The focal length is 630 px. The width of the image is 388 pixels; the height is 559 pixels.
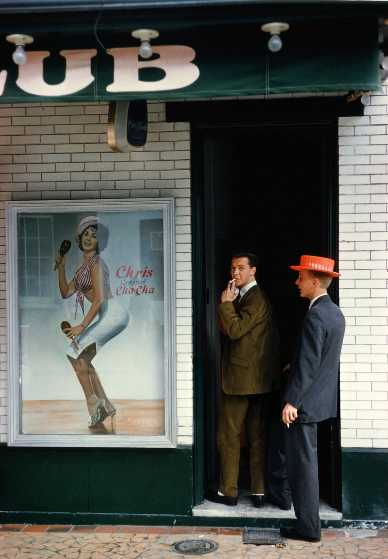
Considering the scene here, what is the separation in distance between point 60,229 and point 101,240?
36 centimetres

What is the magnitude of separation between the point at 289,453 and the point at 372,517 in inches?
36.7

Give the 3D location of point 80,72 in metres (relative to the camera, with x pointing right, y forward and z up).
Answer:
(-0.74, 4.11, 1.35)

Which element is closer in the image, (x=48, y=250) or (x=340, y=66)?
(x=340, y=66)

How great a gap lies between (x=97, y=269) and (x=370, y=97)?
263 cm

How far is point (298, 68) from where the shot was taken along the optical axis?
4008mm

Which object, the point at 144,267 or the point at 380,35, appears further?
the point at 144,267

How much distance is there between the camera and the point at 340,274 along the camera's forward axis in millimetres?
5043

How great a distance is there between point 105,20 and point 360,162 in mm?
2280

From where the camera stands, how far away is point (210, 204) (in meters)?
6.04

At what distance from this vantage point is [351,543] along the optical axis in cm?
469

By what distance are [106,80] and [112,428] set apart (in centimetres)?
277

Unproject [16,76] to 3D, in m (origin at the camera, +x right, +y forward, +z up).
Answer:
(-1.17, 4.14, 1.34)

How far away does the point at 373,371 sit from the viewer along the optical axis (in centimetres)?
502

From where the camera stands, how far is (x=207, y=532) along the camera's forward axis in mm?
4980

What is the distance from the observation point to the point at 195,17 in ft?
13.0

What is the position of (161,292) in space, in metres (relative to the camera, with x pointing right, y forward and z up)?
(-0.27, 5.18, -0.11)

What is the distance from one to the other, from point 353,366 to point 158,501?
193 cm

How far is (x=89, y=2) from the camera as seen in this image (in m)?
3.89

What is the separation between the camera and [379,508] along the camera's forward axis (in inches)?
196
